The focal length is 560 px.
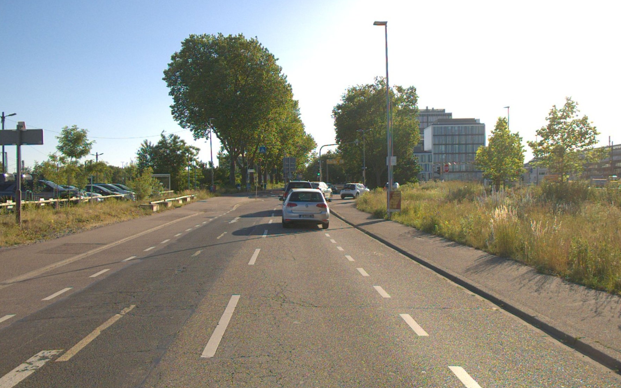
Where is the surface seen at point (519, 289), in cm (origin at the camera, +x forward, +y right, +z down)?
(856, 316, 138)

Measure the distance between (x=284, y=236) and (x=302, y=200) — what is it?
8.60ft

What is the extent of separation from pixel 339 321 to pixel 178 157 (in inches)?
2326

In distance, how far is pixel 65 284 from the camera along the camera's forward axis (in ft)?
33.0

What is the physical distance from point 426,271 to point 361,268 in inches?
49.4

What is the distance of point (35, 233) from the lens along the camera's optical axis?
1882 centimetres

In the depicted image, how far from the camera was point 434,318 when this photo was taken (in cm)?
690

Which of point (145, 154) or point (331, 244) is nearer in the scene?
point (331, 244)

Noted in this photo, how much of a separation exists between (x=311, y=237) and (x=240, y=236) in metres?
2.33

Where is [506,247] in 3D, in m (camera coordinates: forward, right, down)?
(12.36, 4.30, 1.11)

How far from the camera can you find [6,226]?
18917 millimetres

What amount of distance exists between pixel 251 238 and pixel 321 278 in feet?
26.4

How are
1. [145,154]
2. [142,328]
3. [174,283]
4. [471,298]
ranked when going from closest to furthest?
1. [142,328]
2. [471,298]
3. [174,283]
4. [145,154]

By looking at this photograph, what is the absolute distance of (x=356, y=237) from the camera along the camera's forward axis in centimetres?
1810

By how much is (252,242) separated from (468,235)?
6044mm

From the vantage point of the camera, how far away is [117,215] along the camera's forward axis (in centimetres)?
2779

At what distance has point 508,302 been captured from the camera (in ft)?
25.4

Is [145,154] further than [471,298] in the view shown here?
Yes

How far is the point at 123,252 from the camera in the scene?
14925 millimetres

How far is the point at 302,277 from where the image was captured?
32.1ft

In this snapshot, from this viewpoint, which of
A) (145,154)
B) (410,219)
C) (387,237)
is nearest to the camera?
(387,237)

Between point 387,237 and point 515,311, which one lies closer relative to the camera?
point 515,311

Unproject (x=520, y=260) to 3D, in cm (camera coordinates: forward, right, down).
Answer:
(1149, 429, 128)
